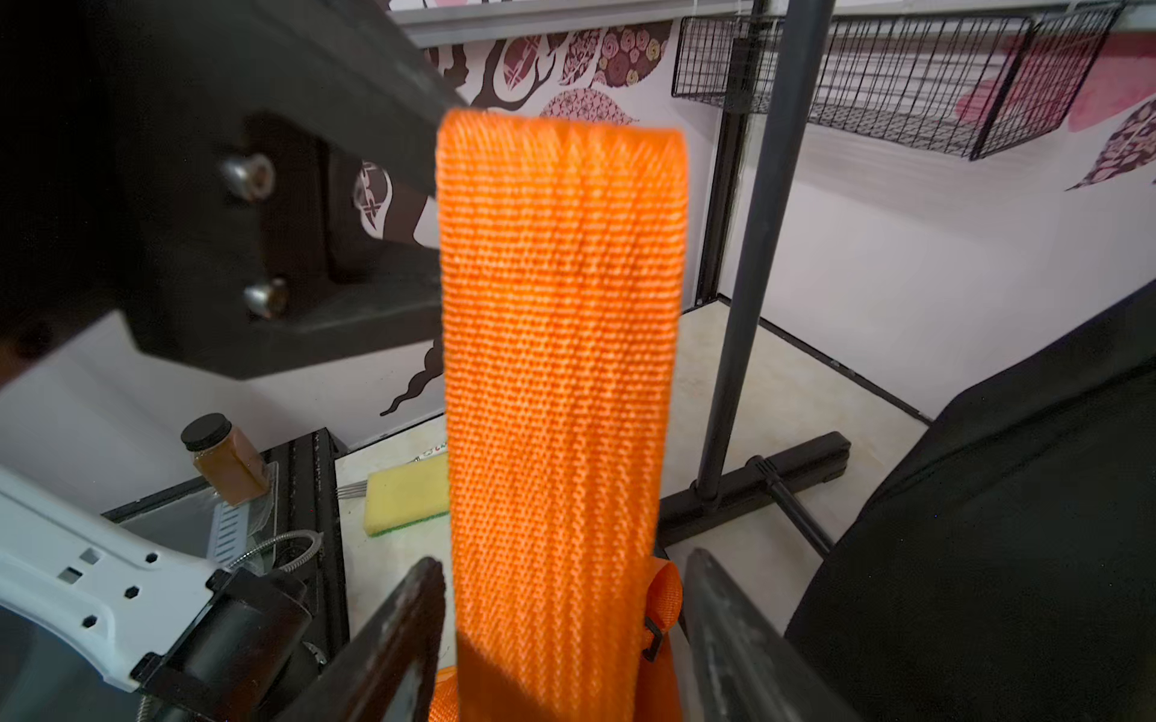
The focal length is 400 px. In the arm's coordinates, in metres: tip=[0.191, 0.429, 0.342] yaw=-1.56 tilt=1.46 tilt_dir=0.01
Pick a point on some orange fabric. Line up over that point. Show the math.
Orange fabric: pixel (560, 197)
Spot straight below the gripper: (566, 577)
Gap right in the image ≈ 0.004 m
Gap up in the image ≈ 0.008 m
Image right, in the arm's axes = (cos(yaw), sin(yaw)) = (cos(-1.56), sin(-1.56)) = (0.011, -1.000)
Image up, in the arm's axes = (-sin(yaw), cos(yaw)) = (1.000, 0.011)
Move = gap right × image right + gap up × image up = 0.004 × (0.011, -1.000) + 0.008 × (1.000, 0.011) = (0.008, -0.004) m
Target = tip + move = (0.191, 0.429) + (0.008, -0.004) = (0.199, 0.425) m
Length of the move = √(0.008² + (-0.004)²) = 0.009 m
Lined up already (within 0.02 m)? 0.009 < 0.02, so yes
